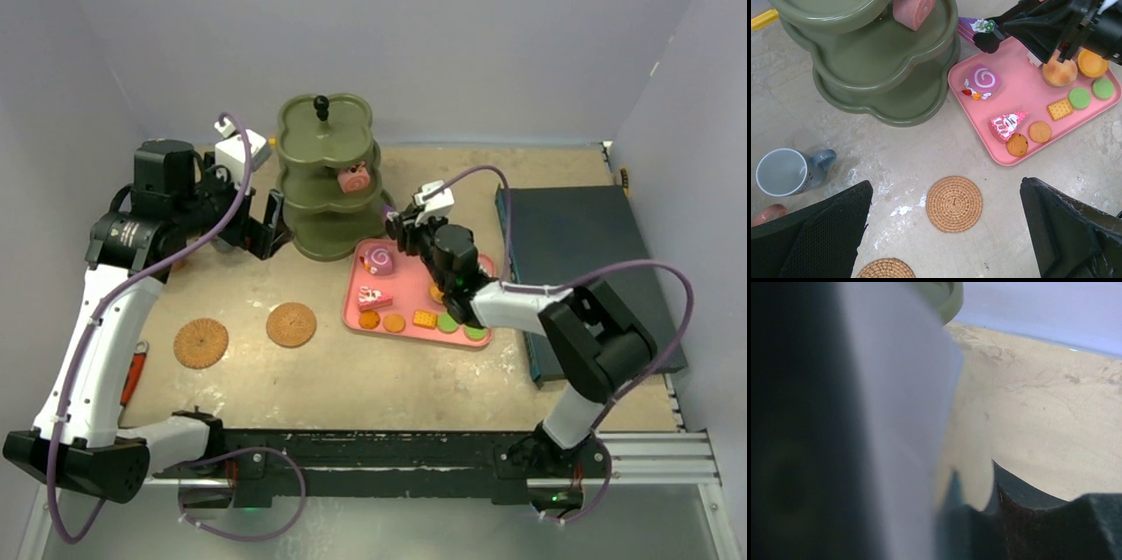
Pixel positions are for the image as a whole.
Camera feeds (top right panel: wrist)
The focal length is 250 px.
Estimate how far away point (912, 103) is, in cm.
46.9
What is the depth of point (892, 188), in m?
0.442
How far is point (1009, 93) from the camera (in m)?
0.489
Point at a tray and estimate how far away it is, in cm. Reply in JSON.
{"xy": [1021, 93], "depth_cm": 49.1}
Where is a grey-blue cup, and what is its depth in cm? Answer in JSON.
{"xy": [786, 172], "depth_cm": 39.4}
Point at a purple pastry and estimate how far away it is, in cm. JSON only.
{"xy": [969, 28], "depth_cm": 40.3}
